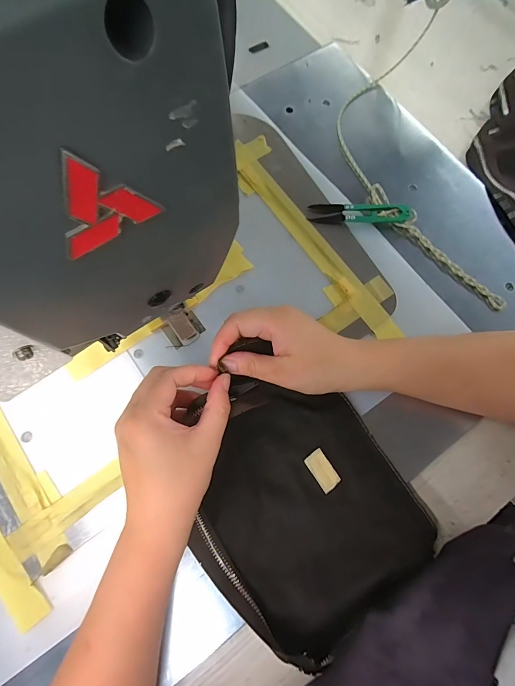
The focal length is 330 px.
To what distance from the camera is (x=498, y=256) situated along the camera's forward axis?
0.357 m

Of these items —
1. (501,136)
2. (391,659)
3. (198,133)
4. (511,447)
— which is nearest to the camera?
(198,133)

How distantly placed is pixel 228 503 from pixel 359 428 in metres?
0.130

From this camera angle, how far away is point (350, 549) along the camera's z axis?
26.6 cm

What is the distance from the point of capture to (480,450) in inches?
12.38

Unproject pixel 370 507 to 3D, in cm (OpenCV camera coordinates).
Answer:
(9.4, 13.7, 27.6)

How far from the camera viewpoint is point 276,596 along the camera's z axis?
25.8 centimetres

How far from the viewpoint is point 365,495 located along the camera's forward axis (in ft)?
0.917

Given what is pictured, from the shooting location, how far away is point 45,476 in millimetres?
280

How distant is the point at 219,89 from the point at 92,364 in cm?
26.6

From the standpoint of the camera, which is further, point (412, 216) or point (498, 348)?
point (412, 216)

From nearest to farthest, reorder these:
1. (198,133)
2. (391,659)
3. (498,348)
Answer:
(198,133)
(391,659)
(498,348)

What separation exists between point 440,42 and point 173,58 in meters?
0.569

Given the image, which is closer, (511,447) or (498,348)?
(498,348)

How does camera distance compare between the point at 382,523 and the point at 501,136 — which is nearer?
the point at 382,523

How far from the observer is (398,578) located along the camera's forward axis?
25.5cm

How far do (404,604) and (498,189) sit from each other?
41.9 cm

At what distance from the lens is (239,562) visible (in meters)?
0.265

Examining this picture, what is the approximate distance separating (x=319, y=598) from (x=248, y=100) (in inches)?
20.39

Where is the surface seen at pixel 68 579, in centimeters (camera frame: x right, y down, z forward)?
(-14.9, 18.7, 26.1)

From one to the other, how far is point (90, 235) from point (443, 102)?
1.729ft

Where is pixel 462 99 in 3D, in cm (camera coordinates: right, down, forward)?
(27.3, -32.3, 43.8)

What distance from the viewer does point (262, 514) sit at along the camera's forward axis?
274 mm
